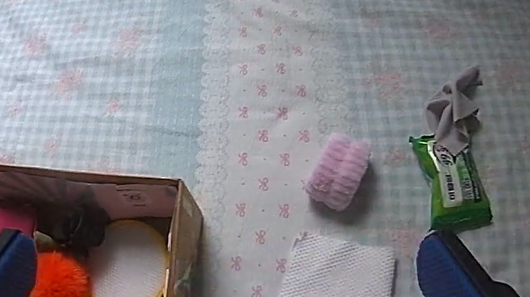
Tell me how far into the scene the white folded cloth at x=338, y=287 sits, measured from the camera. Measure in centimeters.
42.6cm
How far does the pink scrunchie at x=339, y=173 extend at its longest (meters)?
0.080m
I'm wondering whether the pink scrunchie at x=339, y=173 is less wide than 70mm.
Yes
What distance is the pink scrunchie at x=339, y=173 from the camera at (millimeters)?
451mm
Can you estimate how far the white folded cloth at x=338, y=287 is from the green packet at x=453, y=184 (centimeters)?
16.1cm
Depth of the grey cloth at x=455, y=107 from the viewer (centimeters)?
45.6cm
